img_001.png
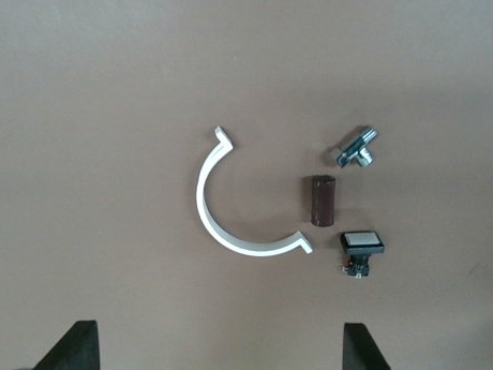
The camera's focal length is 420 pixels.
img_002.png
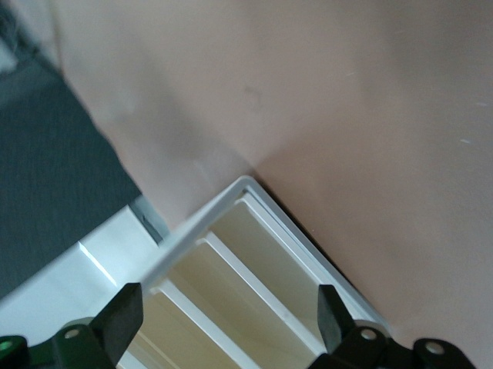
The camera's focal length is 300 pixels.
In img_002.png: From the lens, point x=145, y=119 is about four hundred sixty-three millimetres away.
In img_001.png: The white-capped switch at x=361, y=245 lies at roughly five hundred thirty-one millimetres from the camera.
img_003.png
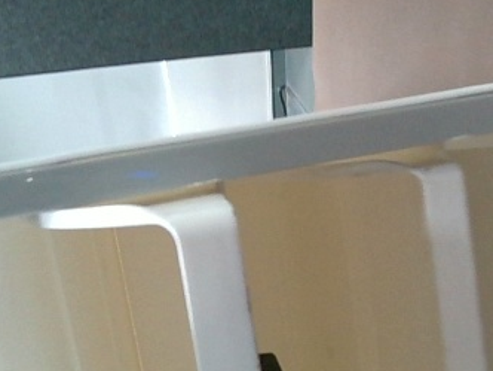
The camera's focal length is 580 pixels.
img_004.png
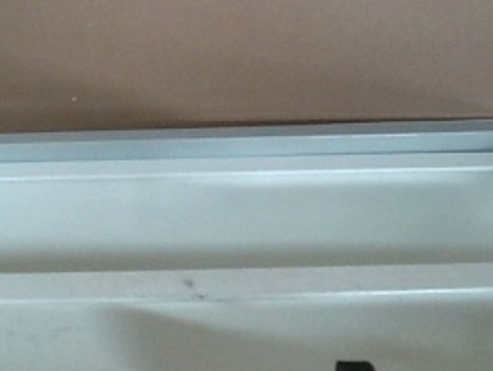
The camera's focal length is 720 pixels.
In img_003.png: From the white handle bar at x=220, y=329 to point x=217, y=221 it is twenty-three millimetres.
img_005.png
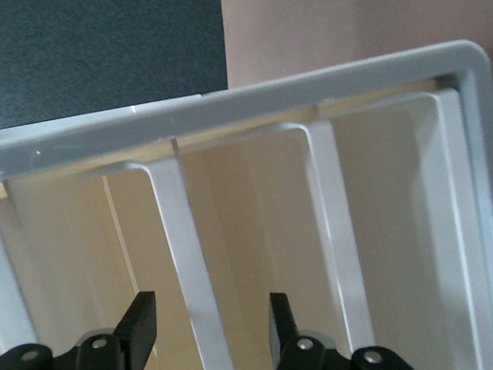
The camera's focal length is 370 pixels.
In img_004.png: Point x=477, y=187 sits two hundred sixty-four millimetres from the camera.
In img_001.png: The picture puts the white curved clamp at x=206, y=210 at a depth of five hundred twenty-three millimetres.
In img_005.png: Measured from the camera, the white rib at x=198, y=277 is one hundred forty-seven millimetres away.
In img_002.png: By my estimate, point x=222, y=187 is four hundred forty millimetres from the camera.
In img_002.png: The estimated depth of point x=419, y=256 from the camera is two hundred seventy-three millimetres.
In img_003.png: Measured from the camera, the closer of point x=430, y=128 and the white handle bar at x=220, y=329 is the white handle bar at x=220, y=329.
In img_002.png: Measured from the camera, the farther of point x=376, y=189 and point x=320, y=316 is point x=376, y=189.
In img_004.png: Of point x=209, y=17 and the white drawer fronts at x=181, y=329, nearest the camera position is the white drawer fronts at x=181, y=329.
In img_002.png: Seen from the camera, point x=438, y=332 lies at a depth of three hundred twenty-six millimetres.
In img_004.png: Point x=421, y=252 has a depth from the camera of two hundred seventy-five millimetres.
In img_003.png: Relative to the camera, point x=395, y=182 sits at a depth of one hundred sixty-six millimetres.
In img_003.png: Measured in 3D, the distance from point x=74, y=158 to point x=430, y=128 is eighty-eight millimetres.
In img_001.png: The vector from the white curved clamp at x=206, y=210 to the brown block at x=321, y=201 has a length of one hundred forty-three millimetres.
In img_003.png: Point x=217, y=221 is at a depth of one hundred twenty-six millimetres.
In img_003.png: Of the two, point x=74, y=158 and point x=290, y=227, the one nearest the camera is point x=74, y=158.
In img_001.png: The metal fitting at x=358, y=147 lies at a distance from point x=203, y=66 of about two hundred seven millimetres.
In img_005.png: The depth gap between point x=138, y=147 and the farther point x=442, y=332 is eighty millimetres.
